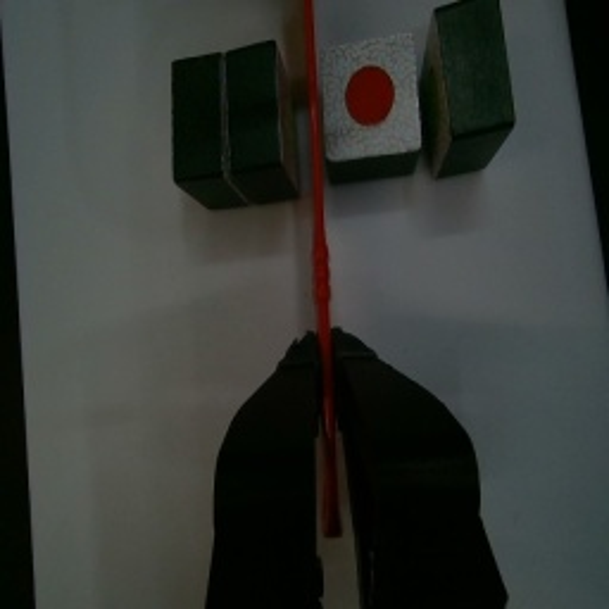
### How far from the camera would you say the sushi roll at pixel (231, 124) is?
13.4 centimetres

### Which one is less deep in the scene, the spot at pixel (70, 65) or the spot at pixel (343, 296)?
the spot at pixel (343, 296)

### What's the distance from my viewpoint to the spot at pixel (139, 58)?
18.3 centimetres

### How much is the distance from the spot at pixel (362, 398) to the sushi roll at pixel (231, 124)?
8.9 centimetres

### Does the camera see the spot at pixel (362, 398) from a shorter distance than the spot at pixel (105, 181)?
yes

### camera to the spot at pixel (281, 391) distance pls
9.6 centimetres

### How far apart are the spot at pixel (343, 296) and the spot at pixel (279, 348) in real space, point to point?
3.3 centimetres

